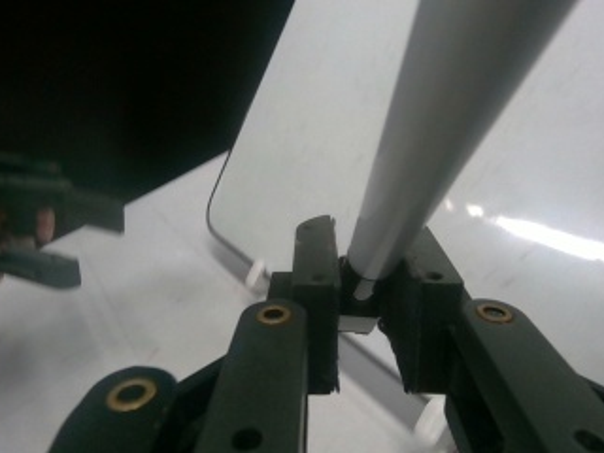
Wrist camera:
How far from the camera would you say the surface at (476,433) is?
About 6.5 cm.

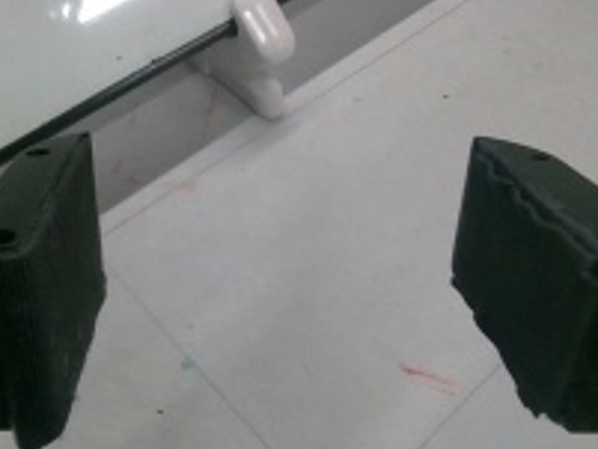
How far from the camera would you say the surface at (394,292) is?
About 16.9 cm.

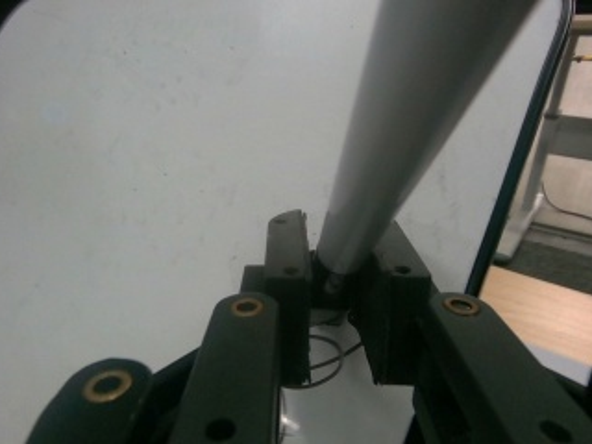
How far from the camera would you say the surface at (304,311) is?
About 7.8 cm.

